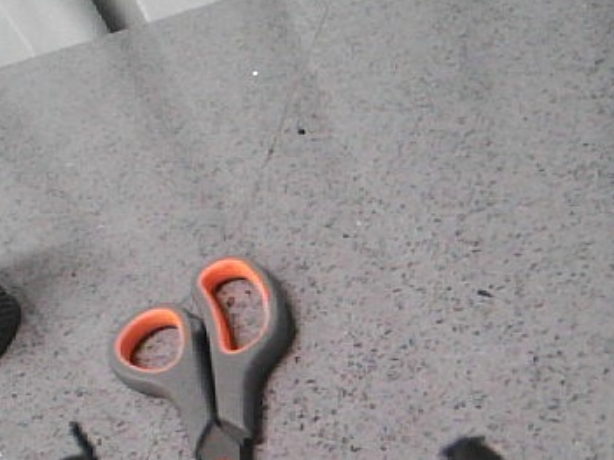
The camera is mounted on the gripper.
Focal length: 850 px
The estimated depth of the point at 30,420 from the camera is 14.3 in.
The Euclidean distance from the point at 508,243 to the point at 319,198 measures 4.2 in.
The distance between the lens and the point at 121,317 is 15.6 in.
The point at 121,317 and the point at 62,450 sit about 3.0 in from each other.
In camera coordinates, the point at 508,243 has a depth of 13.2 in.
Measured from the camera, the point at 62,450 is 13.4 in away.
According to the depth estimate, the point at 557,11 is 18.3 in from the camera.
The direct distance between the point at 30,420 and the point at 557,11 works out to 13.1 in.
